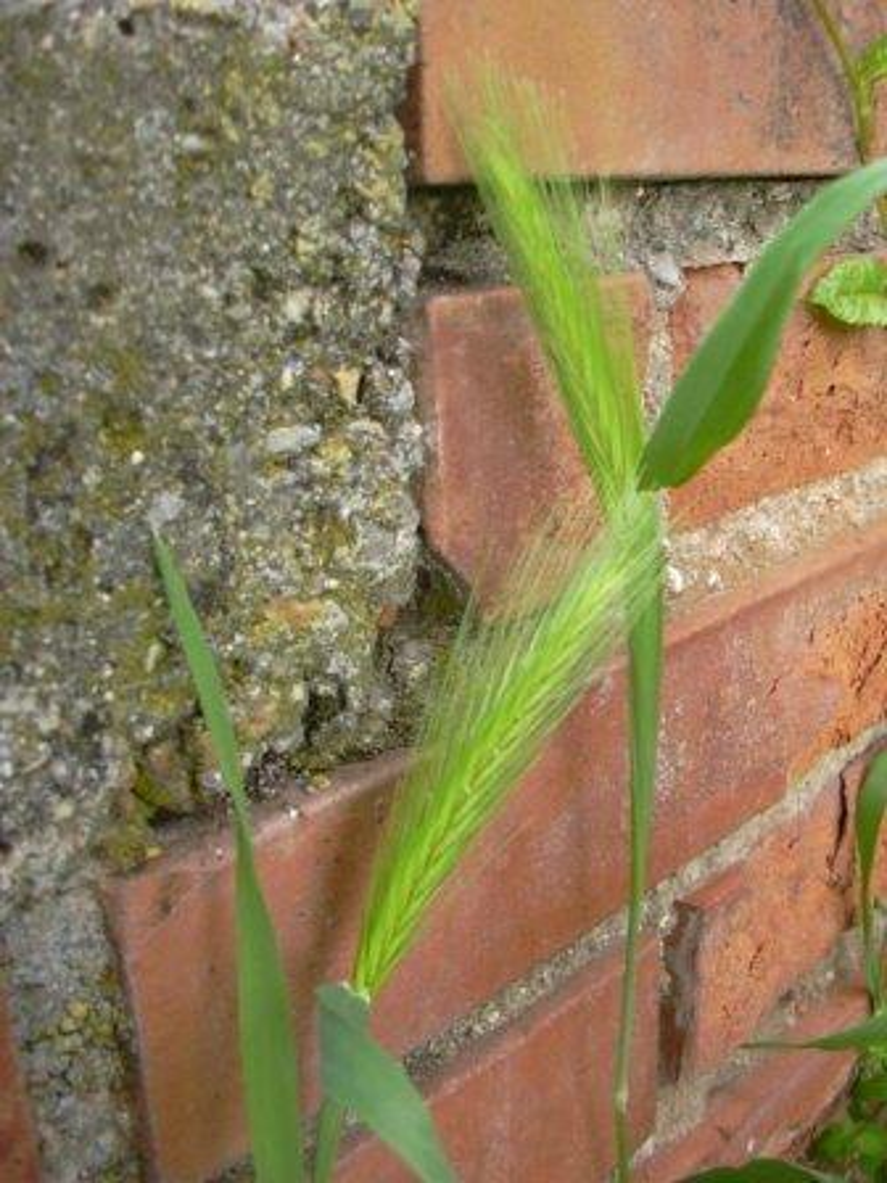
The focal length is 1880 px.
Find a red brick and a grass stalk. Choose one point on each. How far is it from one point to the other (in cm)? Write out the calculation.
Red brick: at (497, 426), depth ≈ 42.0 cm
Grass stalk: at (640, 843), depth ≈ 41.9 cm
Difference in the image plane ≈ 9.8 cm
Depth difference = 42.0 - 41.9 = 0.1 cm
Total distance = sqrt(difference in the image plane^2 + depth difference^2) = sqrt(9.8^2 + 0.1^2) = 9.8 cm
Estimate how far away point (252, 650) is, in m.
0.39
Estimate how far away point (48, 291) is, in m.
0.34
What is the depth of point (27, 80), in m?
0.33
